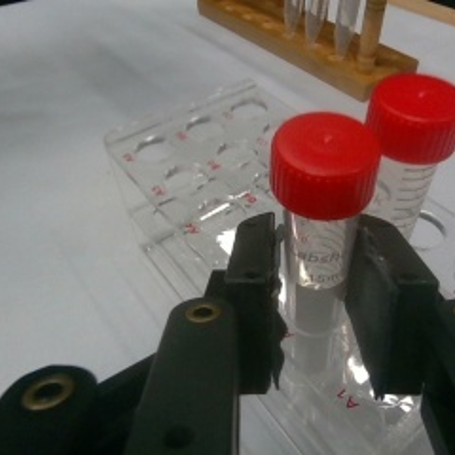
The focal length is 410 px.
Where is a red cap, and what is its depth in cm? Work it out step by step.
Position in the image: (325, 154)
Edges: (272, 165), (378, 165)
Apparent span = 378 - 272 = 106 px
Real span ≈ 1.6 cm
Distance from the camera = focal length · real span / apparent span = 410 · 1.6 / 106 = 6.2 cm
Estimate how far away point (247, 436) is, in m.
0.16
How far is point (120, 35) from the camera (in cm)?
41.2
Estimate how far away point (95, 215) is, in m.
0.24
